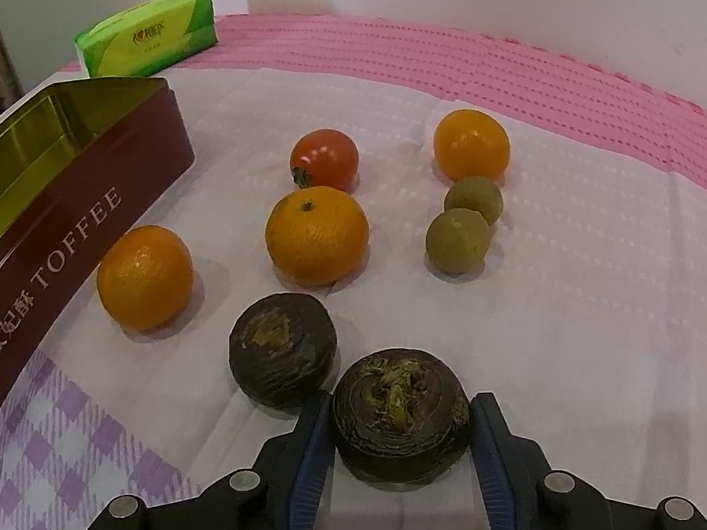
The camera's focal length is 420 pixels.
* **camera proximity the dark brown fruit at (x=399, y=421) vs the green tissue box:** dark brown fruit
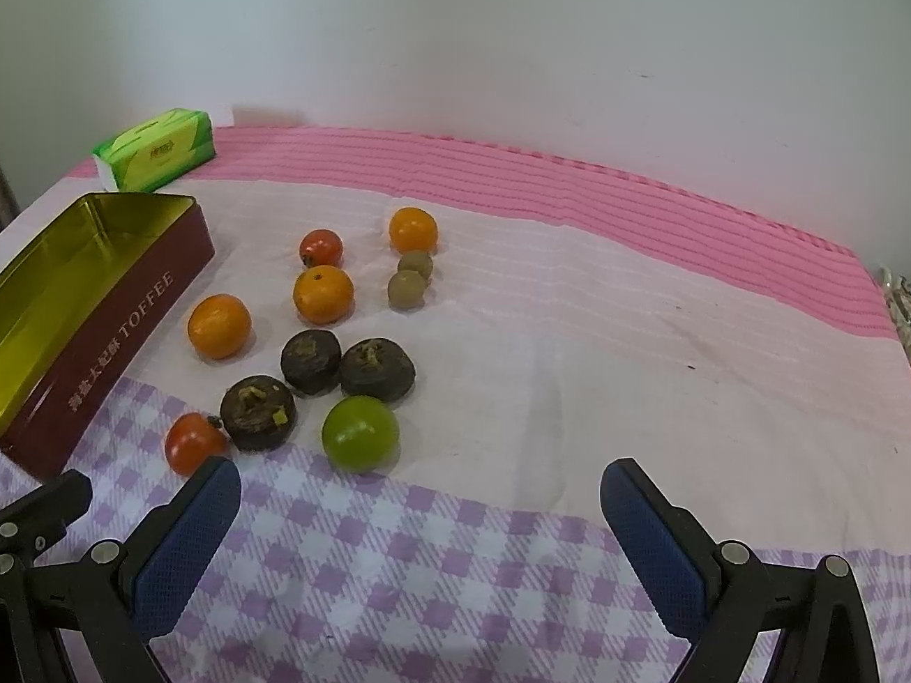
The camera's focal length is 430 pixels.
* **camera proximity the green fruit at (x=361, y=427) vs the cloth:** green fruit
